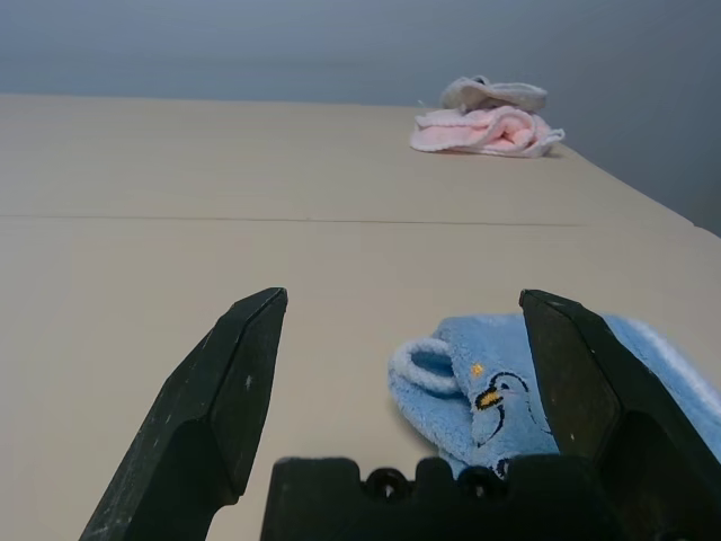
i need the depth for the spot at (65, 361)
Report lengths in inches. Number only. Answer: 9.5
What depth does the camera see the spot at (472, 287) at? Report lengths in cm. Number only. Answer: 32.8
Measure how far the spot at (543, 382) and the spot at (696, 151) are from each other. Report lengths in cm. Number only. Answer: 133.2
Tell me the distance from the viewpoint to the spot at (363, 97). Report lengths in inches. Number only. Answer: 37.0
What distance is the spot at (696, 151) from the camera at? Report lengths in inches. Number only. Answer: 43.7
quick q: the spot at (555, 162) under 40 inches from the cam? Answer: yes
